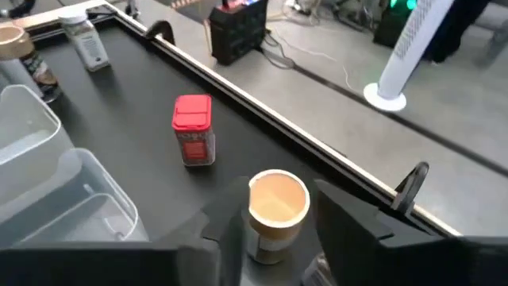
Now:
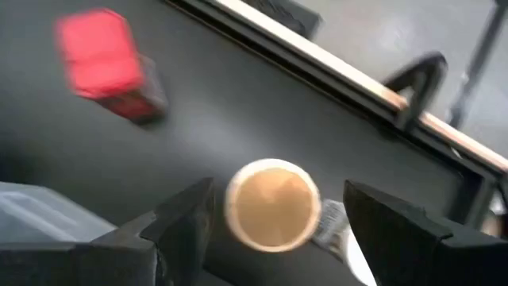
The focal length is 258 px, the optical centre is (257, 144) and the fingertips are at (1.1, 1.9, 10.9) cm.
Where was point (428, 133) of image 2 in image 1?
[416, 217]
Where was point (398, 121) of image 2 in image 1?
[393, 204]
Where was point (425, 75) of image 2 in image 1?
[413, 175]
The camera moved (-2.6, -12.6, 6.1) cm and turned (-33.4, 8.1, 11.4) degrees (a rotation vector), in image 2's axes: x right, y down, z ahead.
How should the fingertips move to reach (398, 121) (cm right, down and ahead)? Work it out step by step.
Same point in image 1: (393, 204)
Lens distortion: small
Corrected for the turn = (393, 204) rotated by (33.4, -8.1, -11.4) degrees = (350, 25)
Shift in y = 25 - 121 = -96 px
Pixels from centre = 25 - 144 = -119 px
Depth = (focal length · move down - pixels from centre · move ahead) / shift = (258 · (-12.6) - (-119) · 6.1) / (-96) = (-3250.8 - (-725.9)) / (-96) = -2524.9 / (-96) = 26.3 cm
Right of the camera ≈ 14.6 cm
Down from the camera ≈ -2.4 cm
From the fingertips = (right, down, depth) - fingertips = (14.6, -2.4, 26.3) - (1.1, 1.9, 10.9) = (13.5, -4.3, 15.4) cm
Between the fingers? no
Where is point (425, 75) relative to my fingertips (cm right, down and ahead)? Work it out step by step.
Same point in image 1: (413, 175)
Lens distortion: small
Corrected for the turn = (413, 175) rotated by (33.4, -8.1, -11.4) degrees = (371, -13)
Shift in y = -13 - 75 = -88 px
Pixels from centre = -13 - 144 = -157 px
Depth = (focal length · move down - pixels from centre · move ahead) / shift = (258 · (-12.6) - (-157) · 6.1) / (-88) = (-3250.8 - (-957.7)) / (-88) = -2293.1 / (-88) = 26.1 cm
Right of the camera ≈ 17.4 cm
Down from the camera ≈ -7.0 cm
From the fingertips = (right, down, depth) - fingertips = (17.4, -7.0, 26.1) - (1.1, 1.9, 10.9) = (16.3, -8.9, 15.2) cm
Between the fingers? no
